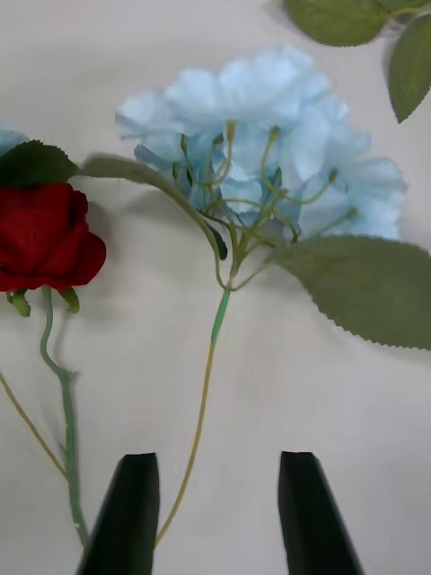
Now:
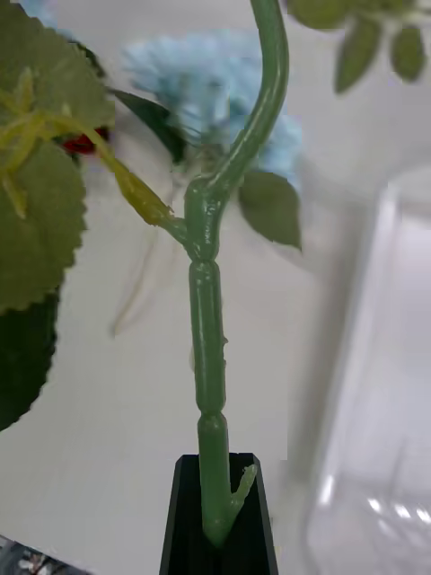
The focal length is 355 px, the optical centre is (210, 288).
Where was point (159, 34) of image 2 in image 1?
[123, 97]
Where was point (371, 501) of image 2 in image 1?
out of view
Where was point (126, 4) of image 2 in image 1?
[68, 71]
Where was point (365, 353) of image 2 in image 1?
out of view
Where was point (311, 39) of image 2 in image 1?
[329, 53]
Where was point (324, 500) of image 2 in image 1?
out of view
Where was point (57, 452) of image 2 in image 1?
out of view
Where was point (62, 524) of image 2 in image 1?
out of view
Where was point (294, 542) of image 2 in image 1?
out of view
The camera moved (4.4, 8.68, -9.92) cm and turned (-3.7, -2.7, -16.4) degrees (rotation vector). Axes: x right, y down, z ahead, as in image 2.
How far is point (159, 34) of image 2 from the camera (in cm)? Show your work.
In image 1: (123, 97)
Lens distortion: small
Without the rotation = (123, 97) rotated by (3.7, 2.7, 16.4) degrees = (200, 53)
Disparity in x = 200 - 159 = 41 px
Pixels from centre = 200 - 210 = -10 px
Depth = (focal length * move right - pixels from centre * move ahead) / disparity = (355 * 4.4 - (-10) * (-9.92)) / 41 = (1562 - 99.2) / 41 = 1462.8 / 41 = 35.7 cm
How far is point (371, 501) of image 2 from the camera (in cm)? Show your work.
In image 1: out of view, so can't triangulate
Estimated depth ≈ 32.9 cm
